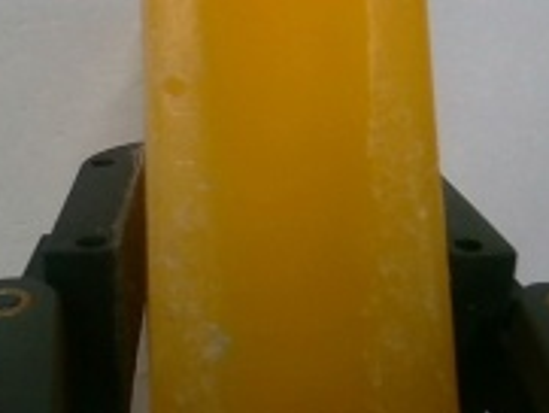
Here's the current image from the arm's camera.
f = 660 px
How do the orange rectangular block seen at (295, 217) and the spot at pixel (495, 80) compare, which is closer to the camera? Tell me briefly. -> That's the orange rectangular block seen at (295, 217).
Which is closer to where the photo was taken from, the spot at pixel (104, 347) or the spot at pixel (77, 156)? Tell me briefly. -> Pretty sure it's the spot at pixel (104, 347).
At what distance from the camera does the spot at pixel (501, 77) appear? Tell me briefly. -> 0.146 metres or so.
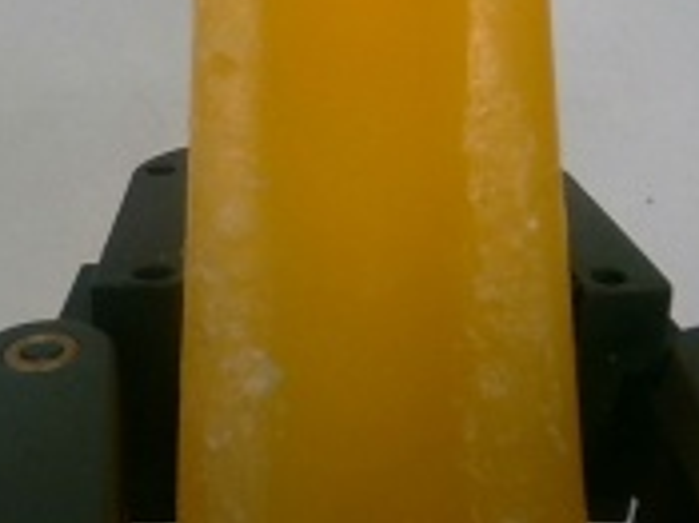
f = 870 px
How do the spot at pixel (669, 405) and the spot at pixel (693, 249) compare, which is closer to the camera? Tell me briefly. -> That's the spot at pixel (669, 405).
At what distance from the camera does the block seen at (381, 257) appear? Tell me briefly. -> 0.073 metres or so.
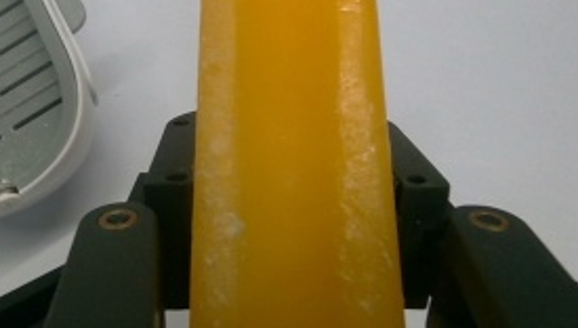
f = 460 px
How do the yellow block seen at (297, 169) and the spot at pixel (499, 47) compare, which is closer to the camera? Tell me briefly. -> That's the yellow block seen at (297, 169).
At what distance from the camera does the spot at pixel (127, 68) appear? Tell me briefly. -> 0.222 metres or so.
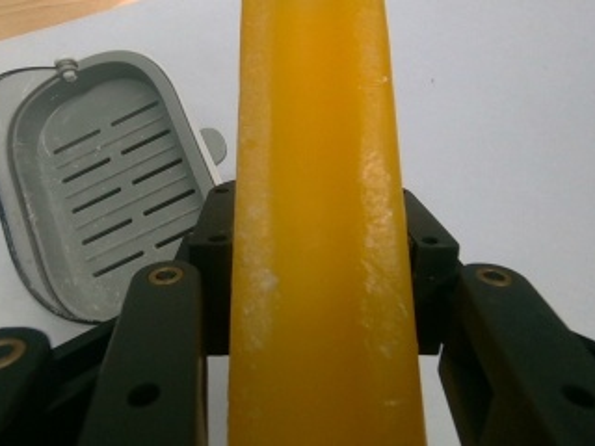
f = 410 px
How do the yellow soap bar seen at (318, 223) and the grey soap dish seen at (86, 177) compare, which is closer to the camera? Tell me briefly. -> That's the yellow soap bar.
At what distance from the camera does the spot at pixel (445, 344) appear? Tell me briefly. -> 0.084 metres or so.
